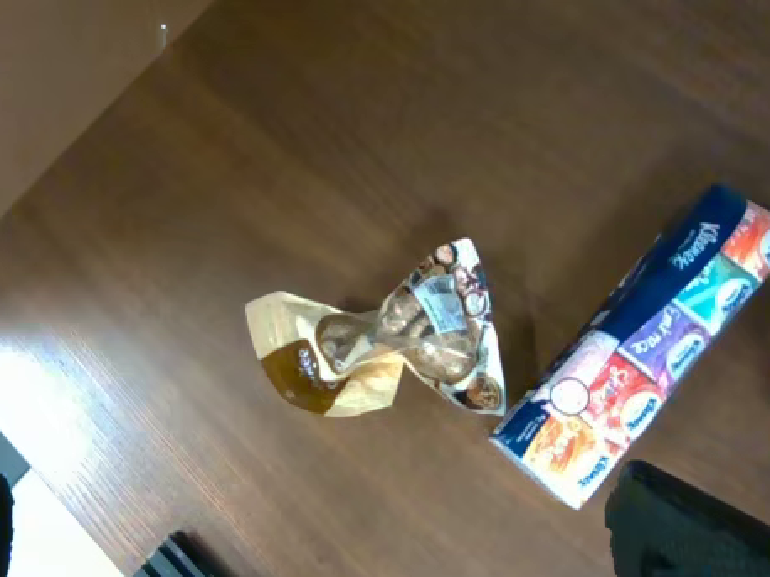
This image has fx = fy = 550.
- the colourful tissue pack overall length: 264 millimeters
- estimated depth of the colourful tissue pack: 393 millimeters
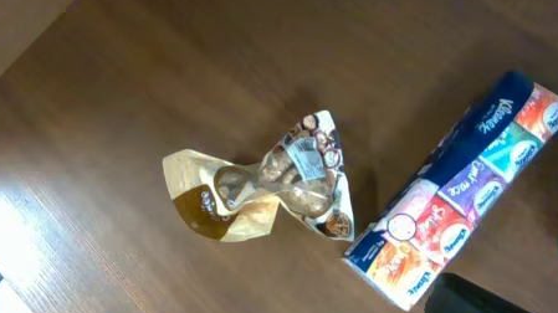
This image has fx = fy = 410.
- the multicoloured tissue pack seen at (408, 244) overall length: 265 millimeters
- estimated depth of the multicoloured tissue pack seen at (408, 244): 396 millimeters
